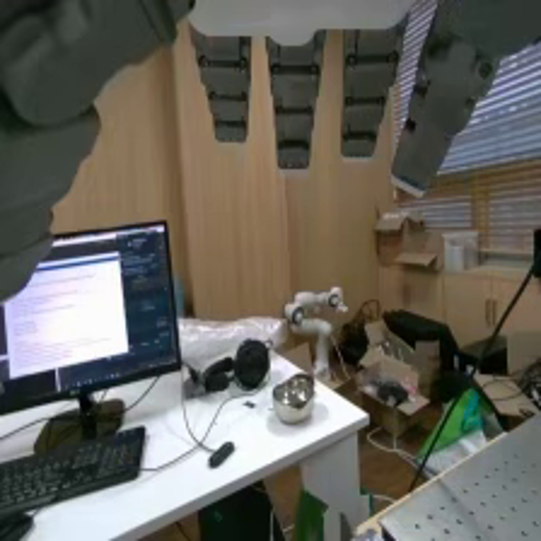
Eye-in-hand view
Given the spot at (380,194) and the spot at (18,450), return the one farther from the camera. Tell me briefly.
I'd go with the spot at (380,194).
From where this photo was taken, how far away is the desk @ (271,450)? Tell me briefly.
I'd estimate 2.4 ft.
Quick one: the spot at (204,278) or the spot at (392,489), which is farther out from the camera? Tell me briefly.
That would be the spot at (204,278).
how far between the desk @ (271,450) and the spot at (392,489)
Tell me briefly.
They're about 4.2 ft apart.
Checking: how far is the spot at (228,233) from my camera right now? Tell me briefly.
8.5 ft or so.
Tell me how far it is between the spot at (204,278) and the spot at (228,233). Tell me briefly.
About 1.1 ft apart.
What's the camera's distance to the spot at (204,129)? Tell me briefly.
8.2 ft.
